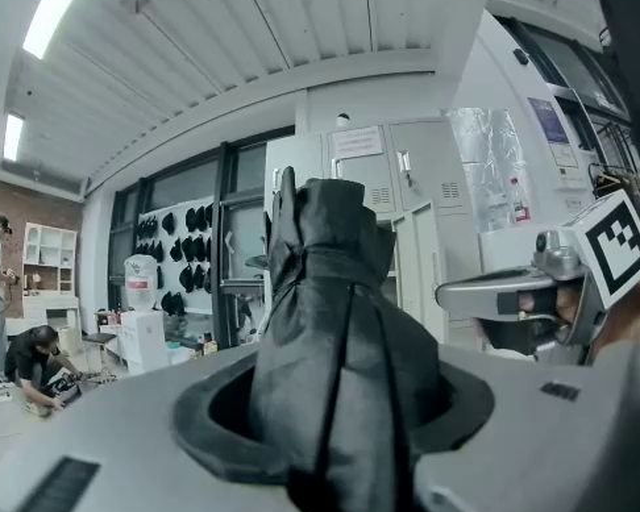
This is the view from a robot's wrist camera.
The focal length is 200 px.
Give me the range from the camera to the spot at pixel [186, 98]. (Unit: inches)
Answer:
around 54.9 in
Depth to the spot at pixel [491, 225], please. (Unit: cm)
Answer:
around 66.0 cm
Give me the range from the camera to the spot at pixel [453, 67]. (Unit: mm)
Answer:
around 924 mm
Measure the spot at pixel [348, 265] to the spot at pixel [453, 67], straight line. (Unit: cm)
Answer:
around 191.5 cm
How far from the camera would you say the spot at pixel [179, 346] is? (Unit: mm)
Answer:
around 1834 mm
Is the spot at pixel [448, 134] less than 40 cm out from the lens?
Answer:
no
